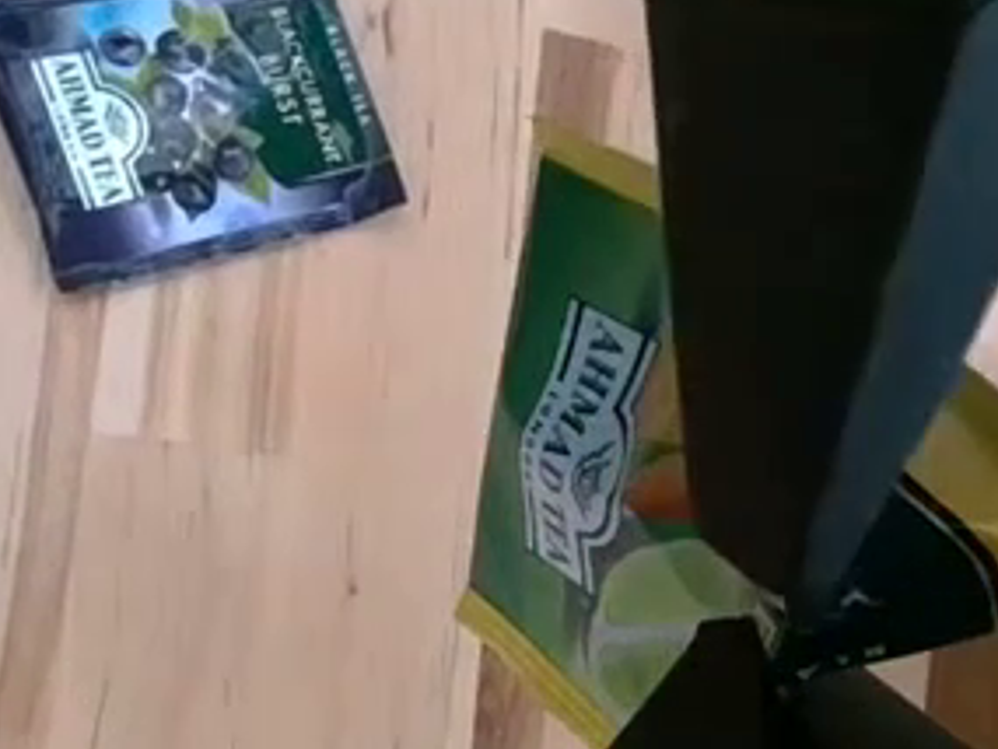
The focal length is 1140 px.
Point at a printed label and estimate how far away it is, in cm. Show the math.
Location: (579, 435)
Edges: (553, 569), (602, 314)
Apparent size = sqrt((602 - 553)**2 + (569 - 314)**2) = 260 px
True size ~ 2.8 cm
Distance from the camera = focal length * true size / apparent size = 1140 * 2.8 / 260 = 12.3 cm
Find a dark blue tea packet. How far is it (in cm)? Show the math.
Location: (197, 138)
Edges: (12, 146), (355, 60)
Apparent size = sqrt((355 - 12)**2 + (146 - 60)**2) = 354 px
True size ~ 7.4 cm
Distance from the camera = focal length * true size / apparent size = 1140 * 7.4 / 354 = 23.8 cm
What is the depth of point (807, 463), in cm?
6.9
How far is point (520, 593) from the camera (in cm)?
12.7
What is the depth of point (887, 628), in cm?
8.8
